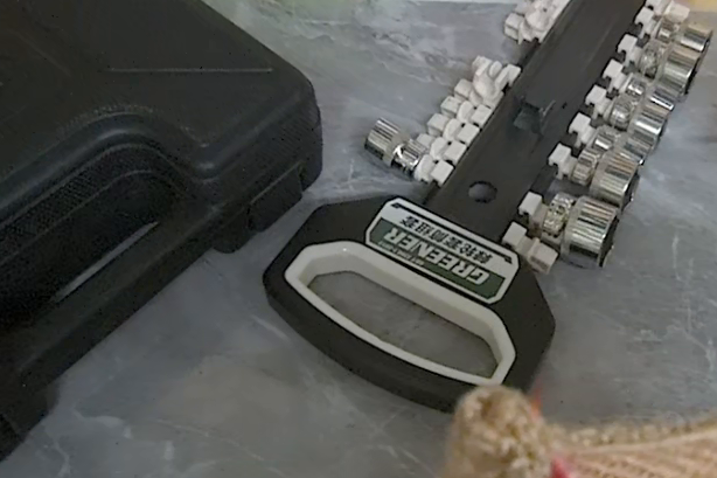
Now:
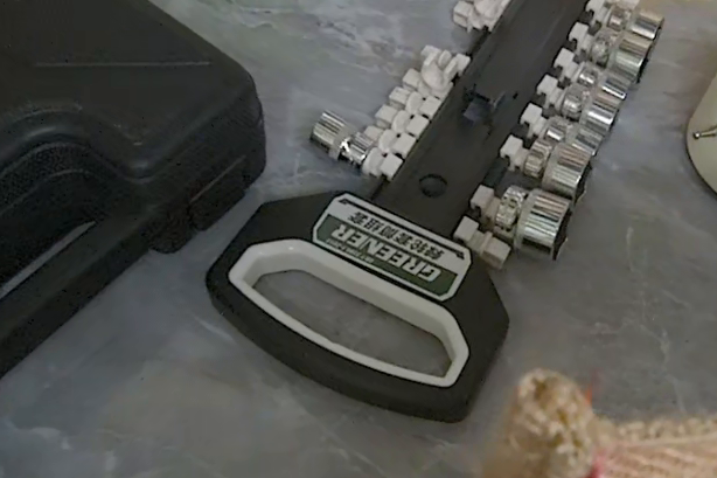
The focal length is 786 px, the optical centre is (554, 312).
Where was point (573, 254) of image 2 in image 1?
[620, 261]
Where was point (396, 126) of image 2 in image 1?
[447, 134]
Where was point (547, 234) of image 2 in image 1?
[594, 240]
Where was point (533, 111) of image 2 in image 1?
[581, 121]
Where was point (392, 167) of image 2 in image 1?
[443, 173]
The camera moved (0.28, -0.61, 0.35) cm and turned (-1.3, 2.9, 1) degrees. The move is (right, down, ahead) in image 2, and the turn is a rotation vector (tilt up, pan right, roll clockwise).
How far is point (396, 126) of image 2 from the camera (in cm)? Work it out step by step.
In image 1: (447, 134)
Lens distortion: small, but non-square pixels can throw off triangulation
Depth by eye: about 40.7 cm
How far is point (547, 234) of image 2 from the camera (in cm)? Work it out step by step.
In image 1: (594, 240)
Lens distortion: small
With the camera's turn undone = (594, 240) rotated by (1.3, -2.9, -1) degrees = (553, 222)
Parallax in y = 222 - 234 = -12 px
Pixels from centre = 222 - 312 = -90 px
Depth = (focal length * move down - pixels from centre * move ahead) / parallax = (786 * (-0.61) - (-90) * 0.35) / (-12) = (-479.46 - (-31.5)) / (-12) = -447.96 / (-12) = 37.3 cm
